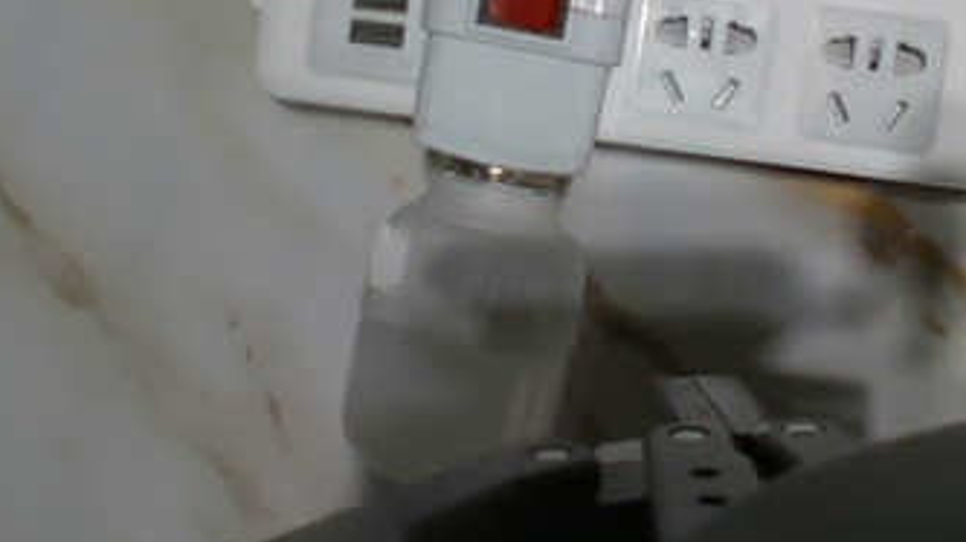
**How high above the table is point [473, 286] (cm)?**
8.6 cm.

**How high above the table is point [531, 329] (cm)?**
8.2 cm.

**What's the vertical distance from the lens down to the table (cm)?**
36.5 cm.

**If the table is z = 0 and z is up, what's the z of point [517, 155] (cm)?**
9.1 cm.

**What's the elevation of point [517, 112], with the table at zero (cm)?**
9.2 cm.

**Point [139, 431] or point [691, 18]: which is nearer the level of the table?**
Point [139, 431].

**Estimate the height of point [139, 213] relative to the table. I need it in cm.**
0.0 cm.

